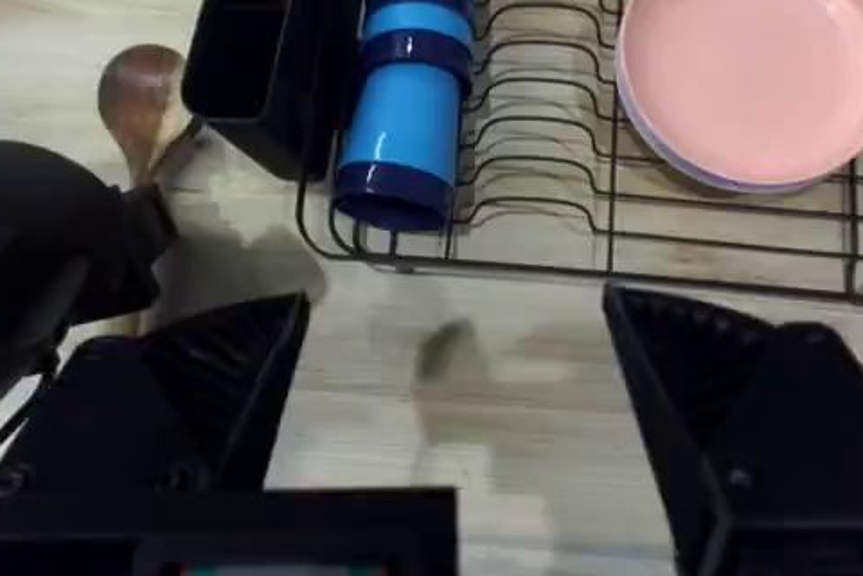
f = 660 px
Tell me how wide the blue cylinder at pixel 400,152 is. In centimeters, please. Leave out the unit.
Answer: 6.6
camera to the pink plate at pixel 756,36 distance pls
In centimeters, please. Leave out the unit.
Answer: 44.7
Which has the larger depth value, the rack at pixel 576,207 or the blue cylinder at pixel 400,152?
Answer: rack
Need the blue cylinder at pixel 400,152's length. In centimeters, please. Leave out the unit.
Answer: 11.1
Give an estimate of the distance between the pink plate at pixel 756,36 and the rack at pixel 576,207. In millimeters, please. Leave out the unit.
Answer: 166
